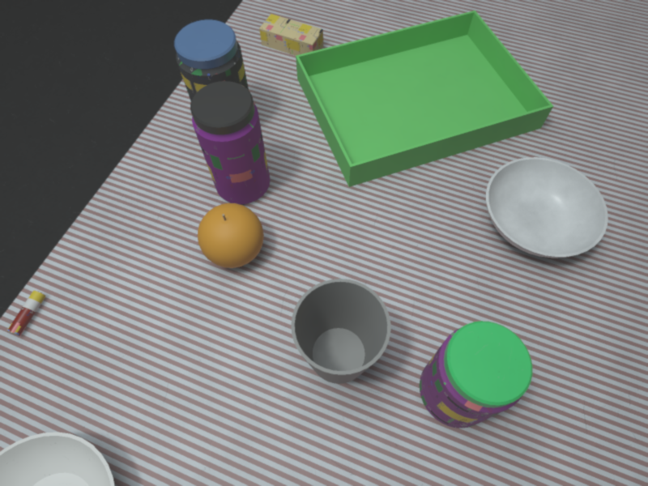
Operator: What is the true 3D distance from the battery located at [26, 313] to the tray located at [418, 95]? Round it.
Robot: 0.57 m
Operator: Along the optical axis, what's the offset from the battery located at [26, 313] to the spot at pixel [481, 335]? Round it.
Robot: -0.13 m
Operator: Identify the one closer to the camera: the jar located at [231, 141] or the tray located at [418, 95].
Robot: the jar
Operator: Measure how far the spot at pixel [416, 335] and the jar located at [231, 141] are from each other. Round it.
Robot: 0.29 m
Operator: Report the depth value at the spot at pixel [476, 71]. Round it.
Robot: 0.70 m
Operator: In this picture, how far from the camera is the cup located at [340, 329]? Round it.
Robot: 0.51 m
